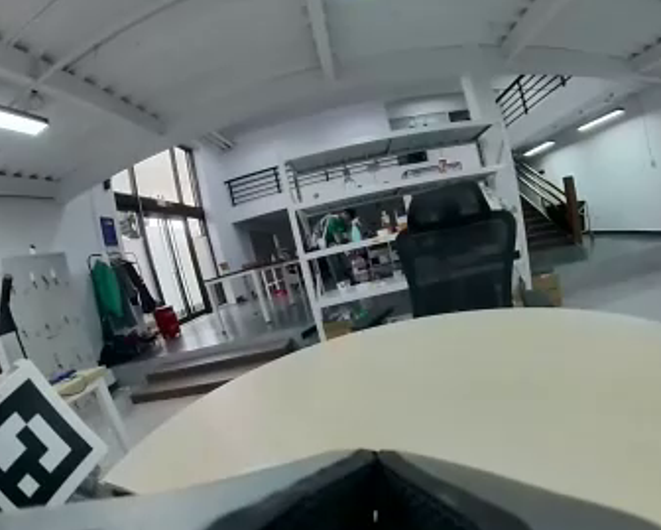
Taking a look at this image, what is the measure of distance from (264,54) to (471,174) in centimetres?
215.5

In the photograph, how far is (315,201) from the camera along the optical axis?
98.07 inches

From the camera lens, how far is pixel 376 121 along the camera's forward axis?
15.217 ft

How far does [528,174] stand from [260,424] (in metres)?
5.436

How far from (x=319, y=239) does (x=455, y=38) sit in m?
2.494

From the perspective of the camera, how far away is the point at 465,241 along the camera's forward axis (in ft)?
3.638

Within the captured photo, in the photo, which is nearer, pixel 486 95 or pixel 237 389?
pixel 237 389

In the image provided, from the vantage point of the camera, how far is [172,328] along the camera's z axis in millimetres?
4696

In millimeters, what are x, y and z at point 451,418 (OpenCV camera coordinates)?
(161, 209, 345)

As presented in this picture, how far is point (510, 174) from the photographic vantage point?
2446 millimetres

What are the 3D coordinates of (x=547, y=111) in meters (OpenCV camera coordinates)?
(3.424, -2.669, 3.857)

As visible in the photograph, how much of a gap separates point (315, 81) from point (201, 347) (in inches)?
125.33

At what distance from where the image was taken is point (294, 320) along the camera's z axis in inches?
144.48

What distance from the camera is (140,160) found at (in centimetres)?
325.1

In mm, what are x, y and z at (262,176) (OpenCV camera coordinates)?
(-1123, -1452, 4867)

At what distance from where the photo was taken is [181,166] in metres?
5.358

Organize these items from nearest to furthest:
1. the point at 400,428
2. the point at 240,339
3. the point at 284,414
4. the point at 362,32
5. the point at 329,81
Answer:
the point at 400,428
the point at 284,414
the point at 362,32
the point at 329,81
the point at 240,339

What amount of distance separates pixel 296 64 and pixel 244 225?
2888 mm

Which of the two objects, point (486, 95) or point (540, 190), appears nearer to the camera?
point (486, 95)

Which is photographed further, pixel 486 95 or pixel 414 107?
pixel 414 107

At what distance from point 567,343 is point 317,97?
342.7 cm

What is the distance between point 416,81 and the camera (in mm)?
2993

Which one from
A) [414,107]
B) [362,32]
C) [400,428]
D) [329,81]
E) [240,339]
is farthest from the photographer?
[414,107]
